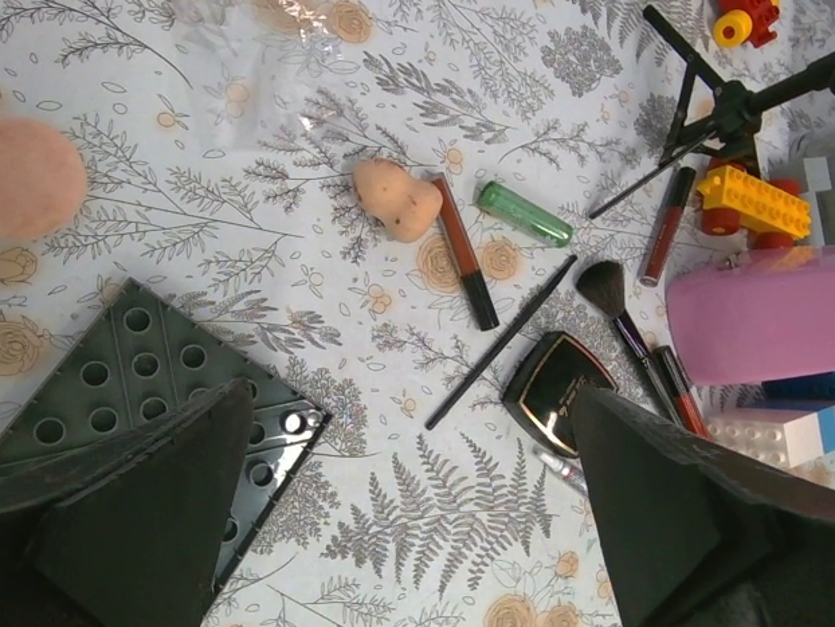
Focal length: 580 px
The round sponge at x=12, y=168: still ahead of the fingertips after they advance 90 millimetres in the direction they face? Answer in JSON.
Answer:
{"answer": true}
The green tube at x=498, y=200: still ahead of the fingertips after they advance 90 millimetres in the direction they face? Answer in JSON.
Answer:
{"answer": true}
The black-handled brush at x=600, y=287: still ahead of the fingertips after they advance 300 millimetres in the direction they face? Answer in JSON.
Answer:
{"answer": false}
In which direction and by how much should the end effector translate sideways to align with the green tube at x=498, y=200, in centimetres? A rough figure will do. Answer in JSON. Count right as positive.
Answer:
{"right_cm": 5}
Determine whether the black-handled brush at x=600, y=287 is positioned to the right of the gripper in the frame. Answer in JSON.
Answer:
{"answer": true}
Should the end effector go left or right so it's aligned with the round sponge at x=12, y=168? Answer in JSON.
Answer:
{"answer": "left"}
